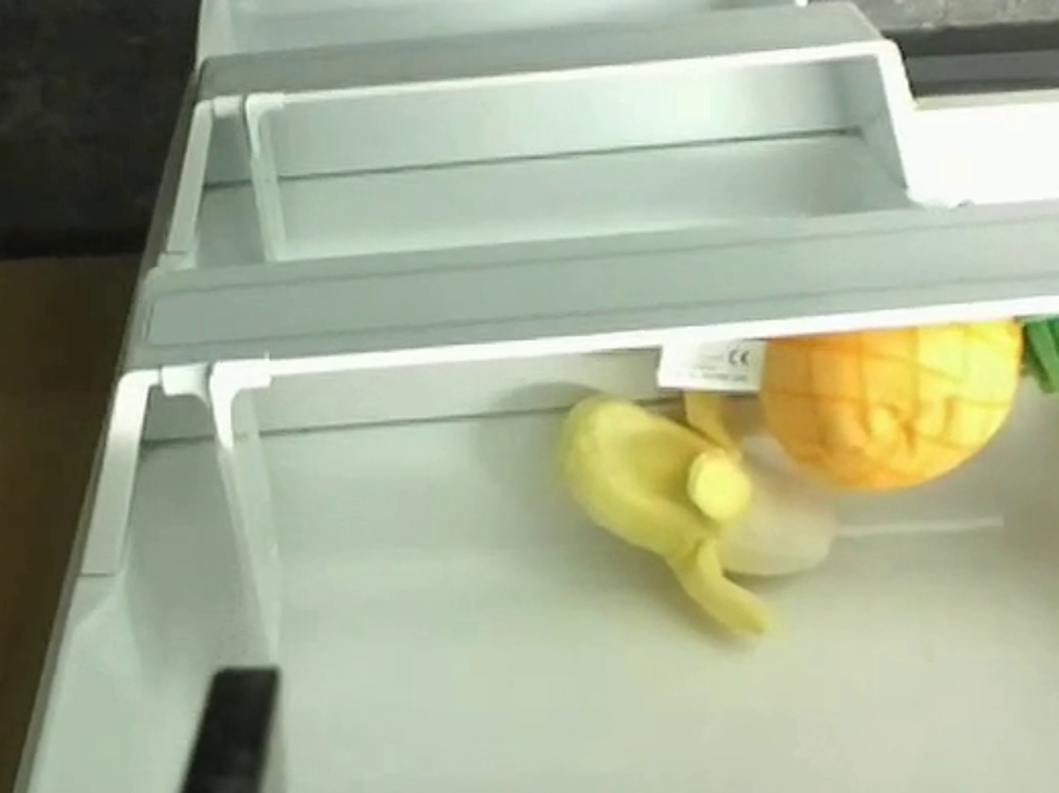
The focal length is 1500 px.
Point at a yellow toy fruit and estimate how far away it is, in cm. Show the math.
Position in the image: (886, 398)
Endpoints: (766, 419), (1012, 398)
Apparent span = sqrt((1012 - 766)**2 + (419 - 398)**2) = 247 px
Physical span ~ 9.1 cm
Distance from the camera = focal length * physical span / apparent span = 1500 * 9.1 / 247 = 55.3 cm
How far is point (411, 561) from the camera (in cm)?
69.6
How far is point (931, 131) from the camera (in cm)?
129.5
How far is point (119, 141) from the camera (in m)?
1.509
